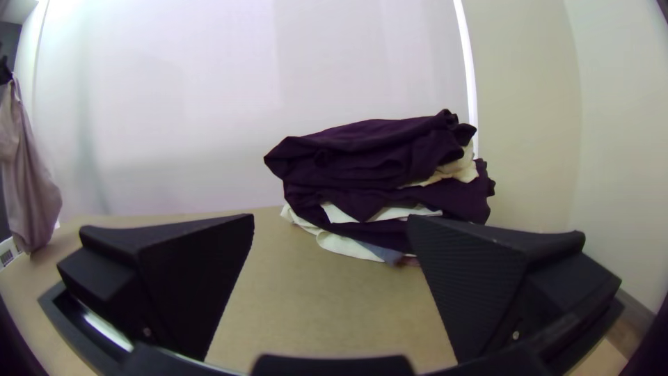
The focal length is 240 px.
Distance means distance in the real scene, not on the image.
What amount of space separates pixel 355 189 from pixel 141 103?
70.5cm

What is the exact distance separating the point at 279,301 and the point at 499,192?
65.0 cm

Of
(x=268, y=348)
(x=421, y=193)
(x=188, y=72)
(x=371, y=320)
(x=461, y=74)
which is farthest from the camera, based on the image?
(x=461, y=74)

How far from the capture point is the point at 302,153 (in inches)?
14.74

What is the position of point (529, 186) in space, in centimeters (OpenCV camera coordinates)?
(49.3, 6.9, 45.2)

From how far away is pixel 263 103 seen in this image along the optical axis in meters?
0.600

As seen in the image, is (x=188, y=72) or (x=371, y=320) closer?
(x=371, y=320)

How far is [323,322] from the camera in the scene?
0.209 metres

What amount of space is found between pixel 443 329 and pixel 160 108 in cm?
80.5

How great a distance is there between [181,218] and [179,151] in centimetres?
21.7

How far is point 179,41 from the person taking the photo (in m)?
0.524

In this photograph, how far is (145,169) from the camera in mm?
592

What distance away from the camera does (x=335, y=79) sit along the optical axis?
60.5 centimetres

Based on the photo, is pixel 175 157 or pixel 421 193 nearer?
pixel 421 193

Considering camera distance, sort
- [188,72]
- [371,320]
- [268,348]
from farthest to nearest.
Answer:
[188,72] > [371,320] > [268,348]

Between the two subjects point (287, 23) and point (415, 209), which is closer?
point (415, 209)

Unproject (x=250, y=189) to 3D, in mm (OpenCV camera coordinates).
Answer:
(-237, 85, 642)

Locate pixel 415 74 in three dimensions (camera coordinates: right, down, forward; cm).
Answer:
(22.9, -24.2, 62.4)

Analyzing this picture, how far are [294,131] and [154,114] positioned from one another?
0.447 m

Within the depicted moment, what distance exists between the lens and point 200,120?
0.589 meters

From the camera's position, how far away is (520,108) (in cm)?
45.8

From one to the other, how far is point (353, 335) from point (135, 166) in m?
0.798

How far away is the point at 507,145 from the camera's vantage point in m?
0.529
